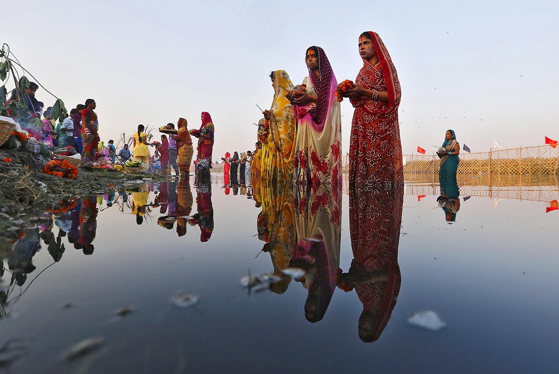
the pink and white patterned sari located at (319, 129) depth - 12 feet
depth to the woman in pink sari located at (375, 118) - 10 feet
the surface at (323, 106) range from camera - 12 feet
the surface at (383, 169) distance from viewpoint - 10 feet
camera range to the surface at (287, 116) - 15 feet
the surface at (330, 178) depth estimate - 13 feet
